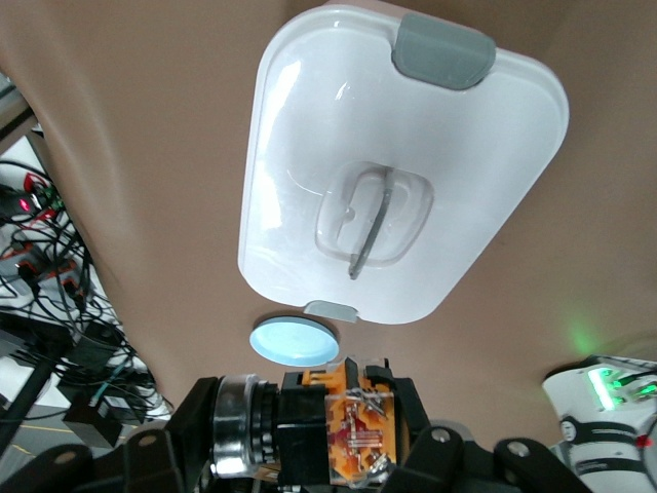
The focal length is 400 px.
camera to the point at (95, 140) distance pls
509 mm
At what distance from the camera does the point at (147, 467) appear?
97 mm
What's the distance from my viewpoint to the point at (579, 102)?
432 mm
Given 160 mm, is the point at (439, 103) nearer the camera than that? Yes or no?
No
